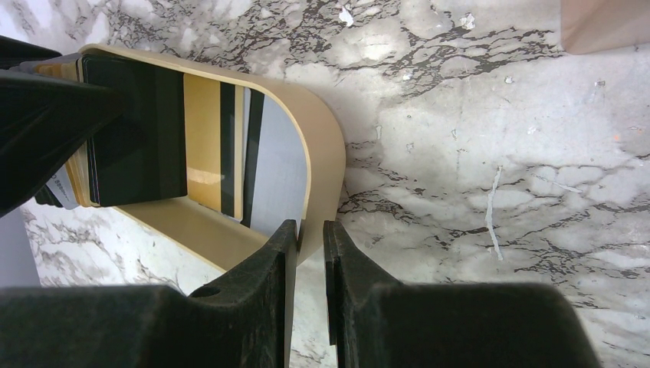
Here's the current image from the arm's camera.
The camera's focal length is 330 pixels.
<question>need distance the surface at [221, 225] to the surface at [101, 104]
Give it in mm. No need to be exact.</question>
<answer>Approximately 96 millimetres</answer>
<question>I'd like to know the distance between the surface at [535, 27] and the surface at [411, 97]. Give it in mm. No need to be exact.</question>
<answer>Approximately 52 millimetres</answer>
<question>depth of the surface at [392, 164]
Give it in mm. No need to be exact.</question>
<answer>Approximately 165 millimetres</answer>
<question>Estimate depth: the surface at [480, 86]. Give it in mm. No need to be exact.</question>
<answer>Approximately 138 millimetres</answer>
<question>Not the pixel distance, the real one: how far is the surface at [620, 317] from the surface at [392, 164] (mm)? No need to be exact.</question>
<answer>Approximately 112 millimetres</answer>
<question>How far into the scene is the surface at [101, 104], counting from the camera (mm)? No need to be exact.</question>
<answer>Approximately 179 millimetres</answer>
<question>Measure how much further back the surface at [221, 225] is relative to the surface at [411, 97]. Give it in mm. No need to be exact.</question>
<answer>Approximately 65 millimetres</answer>
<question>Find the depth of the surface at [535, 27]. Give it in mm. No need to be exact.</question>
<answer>Approximately 124 millimetres</answer>
